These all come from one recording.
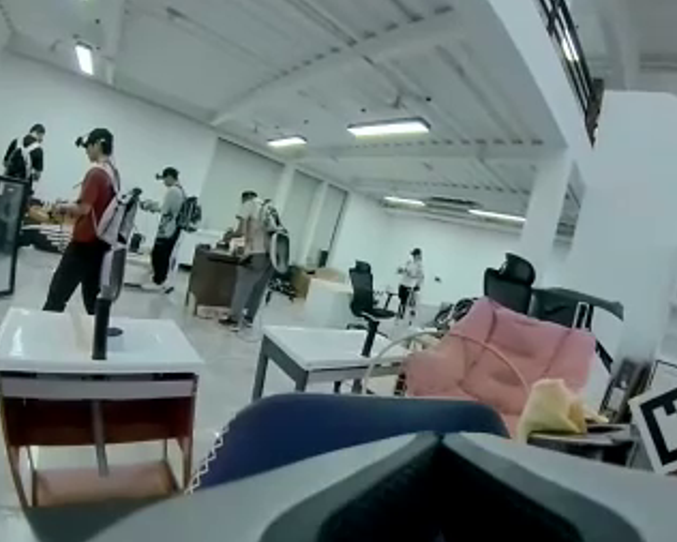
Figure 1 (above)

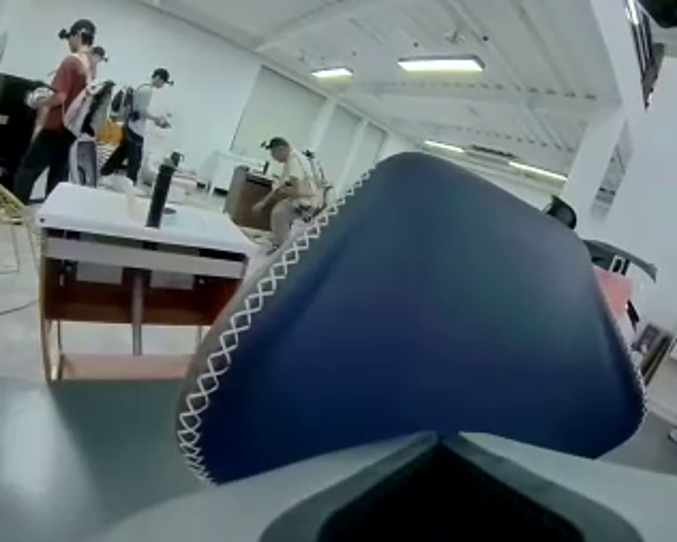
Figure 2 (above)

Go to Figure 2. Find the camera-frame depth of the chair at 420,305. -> About 0.21 m
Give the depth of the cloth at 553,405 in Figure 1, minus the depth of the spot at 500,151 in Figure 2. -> -4.59 m
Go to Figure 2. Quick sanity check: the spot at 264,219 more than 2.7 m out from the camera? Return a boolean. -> True
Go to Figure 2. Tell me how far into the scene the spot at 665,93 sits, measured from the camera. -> About 2.13 m
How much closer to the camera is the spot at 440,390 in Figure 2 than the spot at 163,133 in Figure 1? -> 4.83 m
